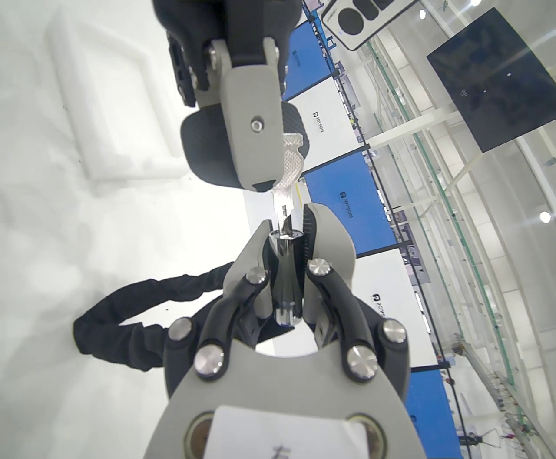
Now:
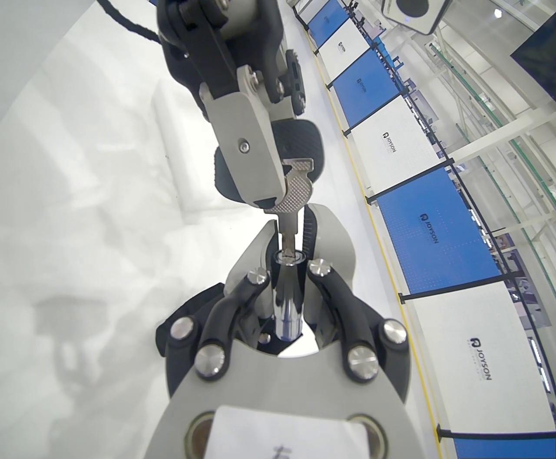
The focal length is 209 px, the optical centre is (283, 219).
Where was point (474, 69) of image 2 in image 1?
[394, 64]
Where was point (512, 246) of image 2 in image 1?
[405, 221]
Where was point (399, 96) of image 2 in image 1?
[330, 78]
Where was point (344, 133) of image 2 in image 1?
hidden
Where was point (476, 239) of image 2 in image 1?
[381, 214]
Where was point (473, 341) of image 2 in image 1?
[375, 297]
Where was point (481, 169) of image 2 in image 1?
[388, 156]
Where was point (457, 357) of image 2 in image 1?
hidden
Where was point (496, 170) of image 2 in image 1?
[399, 157]
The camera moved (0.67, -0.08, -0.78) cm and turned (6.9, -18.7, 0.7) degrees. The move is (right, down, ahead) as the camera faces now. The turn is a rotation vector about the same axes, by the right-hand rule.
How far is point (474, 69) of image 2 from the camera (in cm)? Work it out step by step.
In image 1: (394, 64)
Lens distortion: too large to triangulate
Estimated depth ≈ 368.9 cm
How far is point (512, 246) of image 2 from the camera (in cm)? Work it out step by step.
In image 1: (405, 221)
Lens distortion: too large to triangulate
Estimated depth ≈ 330.9 cm
